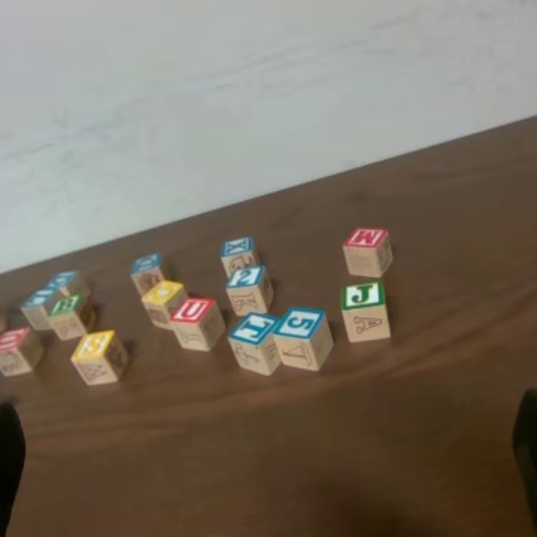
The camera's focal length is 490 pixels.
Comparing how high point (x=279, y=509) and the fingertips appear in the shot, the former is lower.
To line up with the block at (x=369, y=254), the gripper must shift right.
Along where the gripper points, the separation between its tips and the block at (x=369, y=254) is 29.6 centimetres.
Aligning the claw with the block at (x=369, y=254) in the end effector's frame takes 8.8 centimetres to the right and 8.5 centimetres down.
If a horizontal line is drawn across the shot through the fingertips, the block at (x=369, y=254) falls above it.
